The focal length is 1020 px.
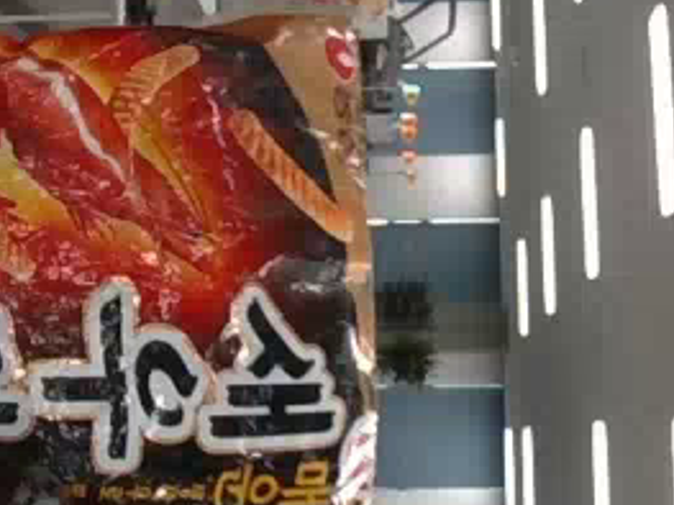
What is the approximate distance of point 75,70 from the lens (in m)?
0.26

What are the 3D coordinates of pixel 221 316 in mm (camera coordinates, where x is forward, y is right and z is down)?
(261, -30, 17)

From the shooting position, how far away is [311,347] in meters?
0.27

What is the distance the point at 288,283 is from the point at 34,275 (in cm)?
6.6

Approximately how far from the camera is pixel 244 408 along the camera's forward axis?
26.2 cm

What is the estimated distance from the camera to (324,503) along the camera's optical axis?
277mm

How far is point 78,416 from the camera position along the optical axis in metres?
0.24

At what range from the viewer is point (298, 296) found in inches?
10.71

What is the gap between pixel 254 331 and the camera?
26.4 cm

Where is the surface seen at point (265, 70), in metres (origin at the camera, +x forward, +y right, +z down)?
(0.284, -0.020, -0.051)

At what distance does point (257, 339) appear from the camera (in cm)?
26.5

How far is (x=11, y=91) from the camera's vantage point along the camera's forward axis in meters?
0.25

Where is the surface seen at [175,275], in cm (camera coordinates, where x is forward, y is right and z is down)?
(25.7, -4.1, 0.6)
